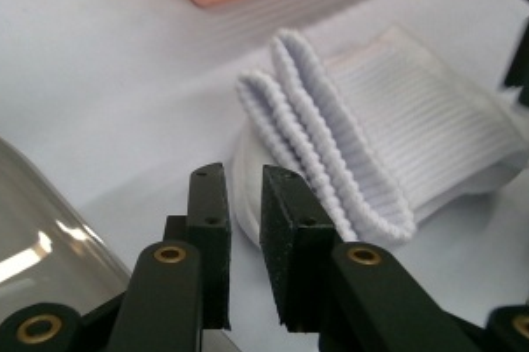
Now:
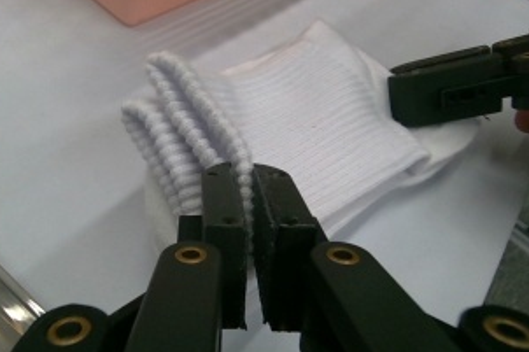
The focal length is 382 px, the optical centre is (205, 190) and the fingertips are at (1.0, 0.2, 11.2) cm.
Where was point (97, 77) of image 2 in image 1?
[172, 53]
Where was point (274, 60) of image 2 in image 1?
[349, 59]
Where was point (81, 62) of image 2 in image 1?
[156, 35]
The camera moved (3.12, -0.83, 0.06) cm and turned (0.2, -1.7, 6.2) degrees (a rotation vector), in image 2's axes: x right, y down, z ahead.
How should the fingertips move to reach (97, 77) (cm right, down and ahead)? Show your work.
Same point in image 1: (172, 53)
Lens distortion: small
Without the rotation = (172, 53) rotated by (-0.2, 1.7, -6.2) degrees = (169, 59)
Parallax in x = 169 - 97 = 72 px
Pixels from centre = 169 - 205 = -36 px
Depth = (focal length · move right - pixels from centre · move ahead) / parallax = (382 · 3.12 - (-36) · 0.06) / 72 = (1191.84 - (-2.16)) / 72 = 1194 / 72 = 16.6 cm
Right of the camera = (x - centre x) · depth / focal length = (97 - 205) · 16.6 / 382 = -4.7 cm
Down from the camera = (y - centre y) · depth / focal length = (77 - 190) · 16.6 / 382 = -4.9 cm
From the fingertips = (right, down, depth) - fingertips = (-4.7, -4.9, 16.6) - (1.0, 0.2, 11.2) = (-5.7, -5.1, 5.4) cm
Between the fingers? no
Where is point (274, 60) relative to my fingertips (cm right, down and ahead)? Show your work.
Same point in image 1: (349, 59)
Lens distortion: small
Without the rotation = (349, 59) rotated by (-0.2, 1.7, -6.2) degrees = (347, 43)
Parallax in x = 347 - 274 = 73 px
Pixels from centre = 347 - 205 = 142 px
Depth = (focal length · move right - pixels from centre · move ahead) / parallax = (382 · 3.12 - 142 · 0.06) / 73 = (1191.84 - 8.52) / 73 = 1183.32 / 73 = 16.2 cm
Right of the camera = (x - centre x) · depth / focal length = (274 - 205) · 16.2 / 382 = 2.9 cm
Down from the camera = (y - centre y) · depth / focal length = (60 - 190) · 16.2 / 382 = -5.5 cm
From the fingertips = (right, down, depth) - fingertips = (2.9, -5.5, 16.2) - (1.0, 0.2, 11.2) = (1.9, -5.7, 5.0) cm
Between the fingers? no
